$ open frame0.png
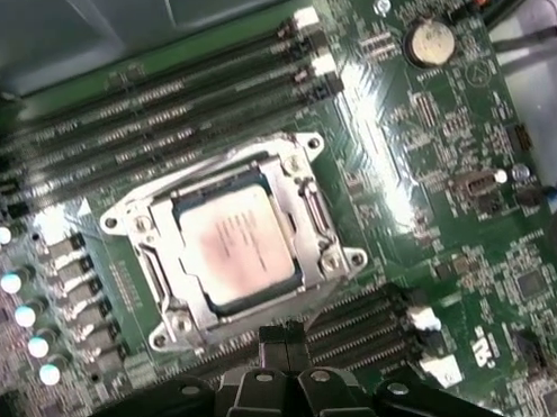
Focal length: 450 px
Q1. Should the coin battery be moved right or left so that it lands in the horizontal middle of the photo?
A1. left

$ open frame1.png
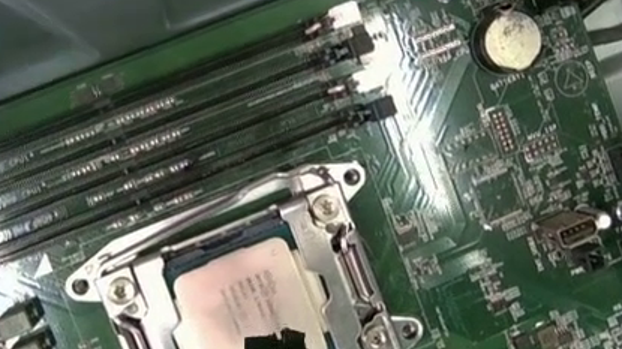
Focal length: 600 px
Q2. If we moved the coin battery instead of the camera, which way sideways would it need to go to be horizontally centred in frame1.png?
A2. left

